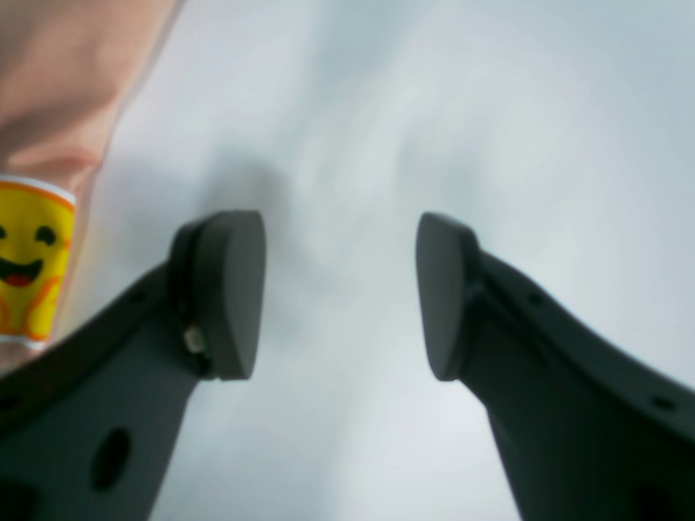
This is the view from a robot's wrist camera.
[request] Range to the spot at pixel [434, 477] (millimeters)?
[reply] 183 mm.
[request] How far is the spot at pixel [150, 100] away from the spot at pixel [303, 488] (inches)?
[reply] 6.9 in.
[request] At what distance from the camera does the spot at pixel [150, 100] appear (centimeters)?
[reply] 16.0 cm.
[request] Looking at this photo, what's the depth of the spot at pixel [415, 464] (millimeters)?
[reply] 181 mm.
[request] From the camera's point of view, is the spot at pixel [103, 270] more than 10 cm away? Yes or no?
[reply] Yes.
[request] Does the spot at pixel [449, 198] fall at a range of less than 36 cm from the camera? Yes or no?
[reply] Yes.
